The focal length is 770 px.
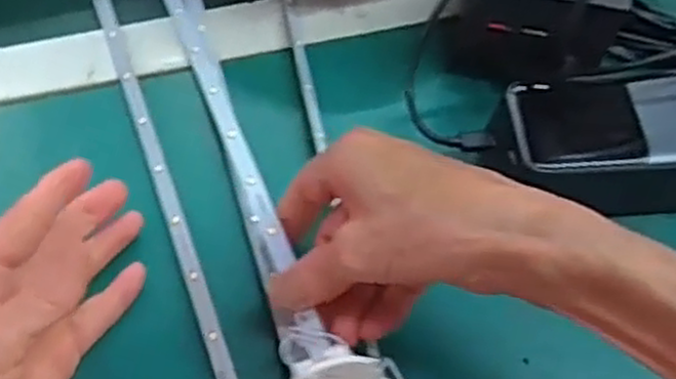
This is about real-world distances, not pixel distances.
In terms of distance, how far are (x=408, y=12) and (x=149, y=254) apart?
216mm

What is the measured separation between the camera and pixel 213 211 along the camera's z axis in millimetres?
411

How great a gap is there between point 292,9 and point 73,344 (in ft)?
0.789

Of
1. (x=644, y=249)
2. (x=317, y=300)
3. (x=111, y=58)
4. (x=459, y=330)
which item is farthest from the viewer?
(x=111, y=58)

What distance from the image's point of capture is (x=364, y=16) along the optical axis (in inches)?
18.90

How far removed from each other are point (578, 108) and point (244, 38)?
18.2 cm

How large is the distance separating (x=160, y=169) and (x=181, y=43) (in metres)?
0.091

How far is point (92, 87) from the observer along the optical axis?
433 millimetres

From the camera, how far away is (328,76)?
1.478ft

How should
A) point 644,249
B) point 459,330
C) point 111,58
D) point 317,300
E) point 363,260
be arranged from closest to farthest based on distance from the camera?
point 644,249 < point 363,260 < point 317,300 < point 459,330 < point 111,58

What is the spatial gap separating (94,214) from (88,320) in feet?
0.171

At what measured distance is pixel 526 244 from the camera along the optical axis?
276 mm

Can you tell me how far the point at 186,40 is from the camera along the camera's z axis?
45.5cm

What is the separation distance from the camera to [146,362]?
14.03 inches

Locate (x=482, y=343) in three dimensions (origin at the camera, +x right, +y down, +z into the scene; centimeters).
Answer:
(6.6, 7.4, 38.4)

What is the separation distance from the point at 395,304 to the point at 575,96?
14.5 centimetres

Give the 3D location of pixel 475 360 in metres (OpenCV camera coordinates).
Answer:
(0.063, 0.081, 0.380)

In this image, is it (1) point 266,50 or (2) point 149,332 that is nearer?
(2) point 149,332

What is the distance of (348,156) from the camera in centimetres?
32.8

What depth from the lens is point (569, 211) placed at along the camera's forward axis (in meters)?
0.279

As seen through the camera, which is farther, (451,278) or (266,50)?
(266,50)

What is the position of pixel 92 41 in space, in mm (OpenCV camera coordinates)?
(-145, -88, 447)

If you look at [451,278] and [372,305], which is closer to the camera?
[451,278]
